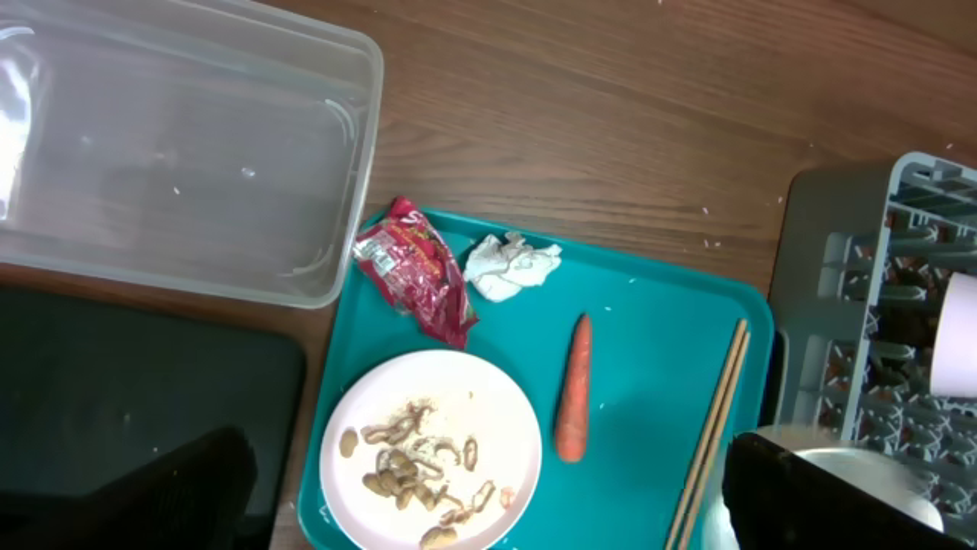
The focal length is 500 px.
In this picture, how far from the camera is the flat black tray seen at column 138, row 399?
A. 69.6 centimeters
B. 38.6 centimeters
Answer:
B
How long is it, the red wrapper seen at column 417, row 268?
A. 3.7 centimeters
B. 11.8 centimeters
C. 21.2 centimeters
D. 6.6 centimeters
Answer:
B
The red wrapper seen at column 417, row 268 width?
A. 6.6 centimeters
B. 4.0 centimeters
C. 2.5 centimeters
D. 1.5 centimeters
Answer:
A
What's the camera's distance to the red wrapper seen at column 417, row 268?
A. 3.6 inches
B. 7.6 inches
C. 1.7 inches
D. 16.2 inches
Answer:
D
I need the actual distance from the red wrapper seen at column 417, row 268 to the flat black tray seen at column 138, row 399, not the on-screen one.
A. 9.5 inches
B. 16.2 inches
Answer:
A
